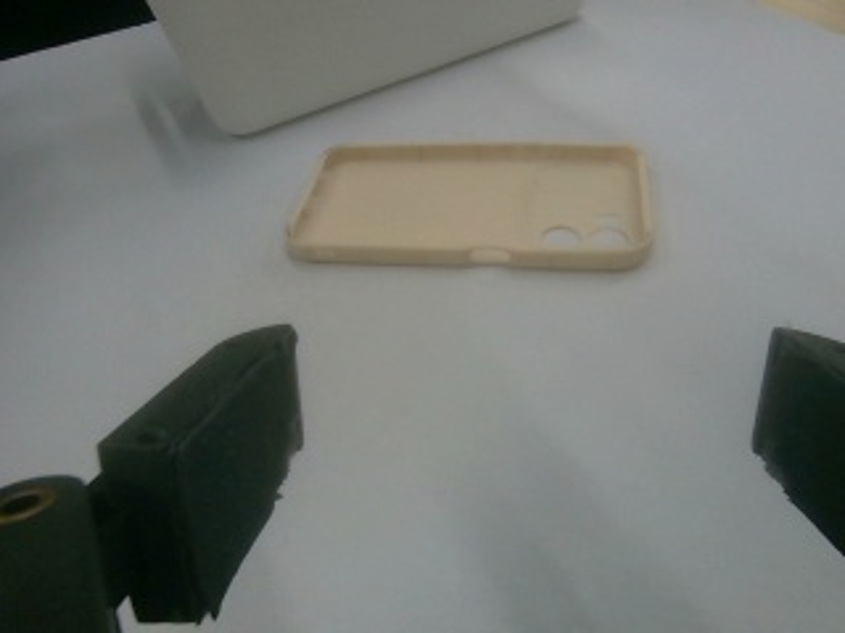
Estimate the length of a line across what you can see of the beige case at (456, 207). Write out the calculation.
Real size ≈ 17.0 cm
Edge pixels: (302, 207), (648, 207)
Apparent size = 648 − 302 = 346 px
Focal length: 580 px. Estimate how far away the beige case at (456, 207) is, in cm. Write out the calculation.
Depth = focal length × real size / apparent size = 580 × 17.0 / 346 = 28.5 cm
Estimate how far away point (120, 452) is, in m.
0.063
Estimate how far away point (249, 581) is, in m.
0.178
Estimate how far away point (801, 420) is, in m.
0.085
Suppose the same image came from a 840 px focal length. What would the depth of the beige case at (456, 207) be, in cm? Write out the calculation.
Depth = focal length × real size / apparent size = 840 × 17.0 / 346 = 41.3 cm
